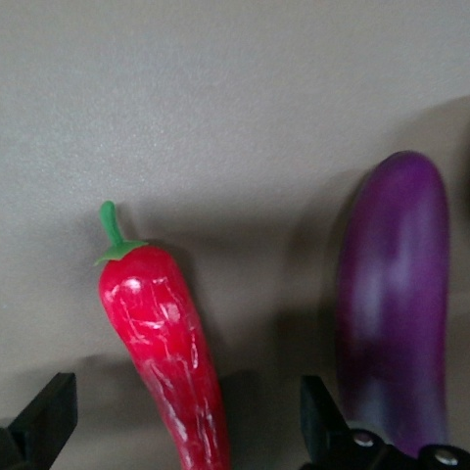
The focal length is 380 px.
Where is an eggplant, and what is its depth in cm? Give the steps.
Location: (392, 295)
Opposite edges: (337, 302), (447, 303)
Apparent size = √((447 − 337)² + (303 − 302)²) = 110 px
Actual size ≈ 3.9 cm
Depth = focal length × actual size ÷ apparent size = 380 × 3.9 ÷ 110 = 13.5 cm
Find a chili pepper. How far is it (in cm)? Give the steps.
Location: (164, 353)
Opposite edges: (129, 353), (200, 320)
Apparent size = √((200 − 129)² + (353 − 320)²) = 78 px
Actual size ≈ 2.9 cm
Depth = focal length × actual size ÷ apparent size = 380 × 2.9 ÷ 78 = 14.1 cm
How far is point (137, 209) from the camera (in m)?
0.15
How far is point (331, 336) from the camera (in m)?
0.17
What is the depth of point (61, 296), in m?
0.16
